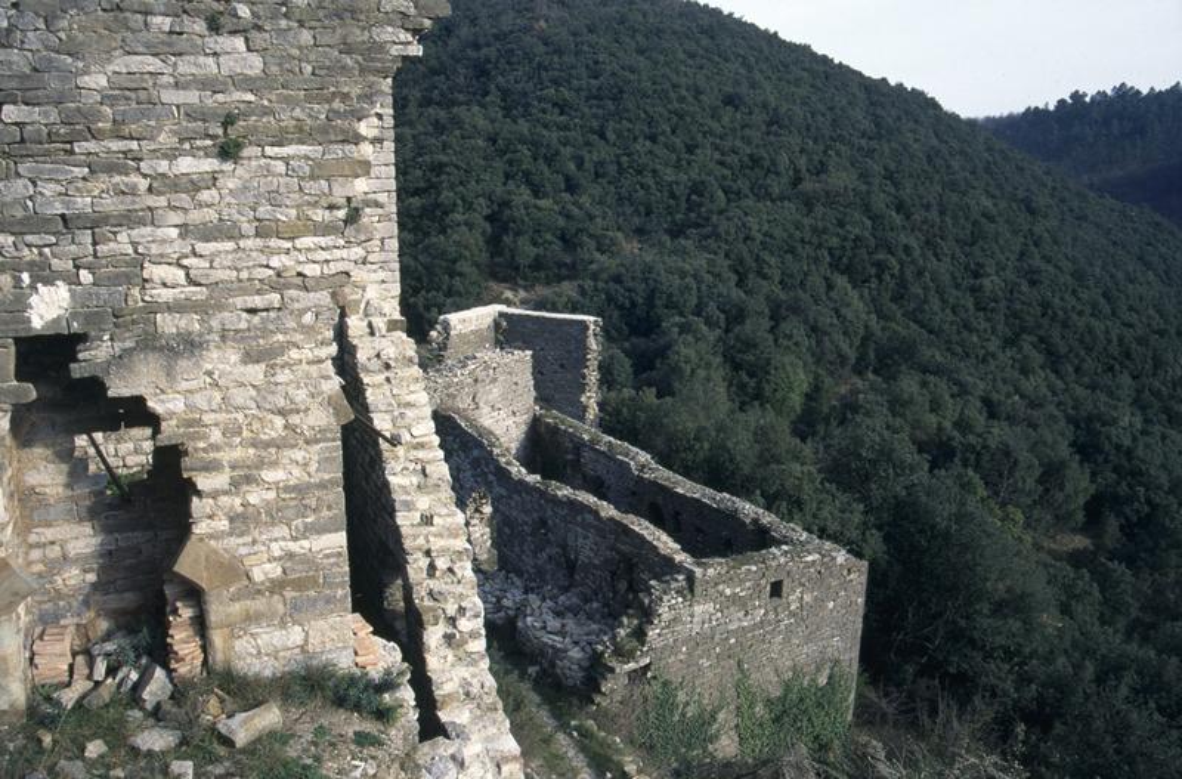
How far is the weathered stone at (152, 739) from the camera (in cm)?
484.0
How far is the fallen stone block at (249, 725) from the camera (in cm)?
495.3
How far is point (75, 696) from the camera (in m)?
5.141
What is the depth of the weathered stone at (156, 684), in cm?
516.4
